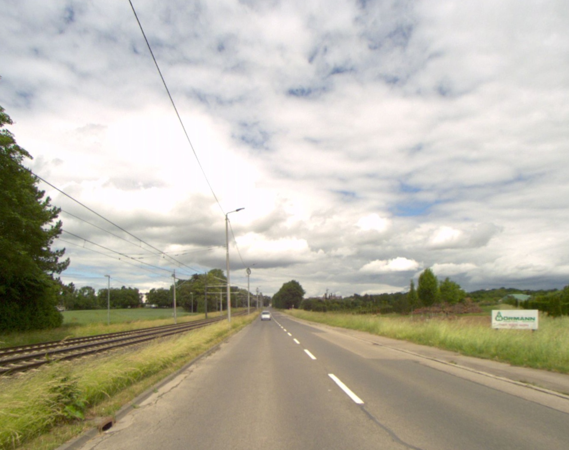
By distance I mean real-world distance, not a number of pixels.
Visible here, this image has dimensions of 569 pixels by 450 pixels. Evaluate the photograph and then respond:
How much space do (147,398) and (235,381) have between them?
2376 mm

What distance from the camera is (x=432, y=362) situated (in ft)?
39.0

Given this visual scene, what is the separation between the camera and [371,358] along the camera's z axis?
43.2ft

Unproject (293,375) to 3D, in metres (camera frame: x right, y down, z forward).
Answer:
(0.23, 3.80, 9.44)

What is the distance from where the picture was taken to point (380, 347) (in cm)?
1689

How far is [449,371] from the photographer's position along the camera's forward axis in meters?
10.3

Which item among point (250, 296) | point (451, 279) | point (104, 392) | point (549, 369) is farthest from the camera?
point (250, 296)

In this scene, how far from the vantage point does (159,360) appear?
27.2 ft

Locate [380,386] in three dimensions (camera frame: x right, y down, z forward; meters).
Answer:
(2.08, 3.47, 8.08)

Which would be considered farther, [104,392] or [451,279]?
[451,279]

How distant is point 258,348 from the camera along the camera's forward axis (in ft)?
54.1

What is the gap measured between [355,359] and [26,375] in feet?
33.7

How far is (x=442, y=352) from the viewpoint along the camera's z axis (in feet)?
46.5

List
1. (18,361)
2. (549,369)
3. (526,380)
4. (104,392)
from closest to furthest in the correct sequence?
(104,392), (526,380), (549,369), (18,361)

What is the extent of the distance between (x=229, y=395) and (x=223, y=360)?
5.67 metres

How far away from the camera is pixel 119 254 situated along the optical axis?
2854 centimetres

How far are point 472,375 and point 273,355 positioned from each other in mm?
6644

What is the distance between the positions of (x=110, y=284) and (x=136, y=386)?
36.3 meters

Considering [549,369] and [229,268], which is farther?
[229,268]

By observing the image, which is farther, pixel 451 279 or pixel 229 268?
pixel 451 279

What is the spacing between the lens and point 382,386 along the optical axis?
809 centimetres

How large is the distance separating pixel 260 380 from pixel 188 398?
218 cm

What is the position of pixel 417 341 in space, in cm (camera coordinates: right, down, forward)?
(611, 534, 1761)
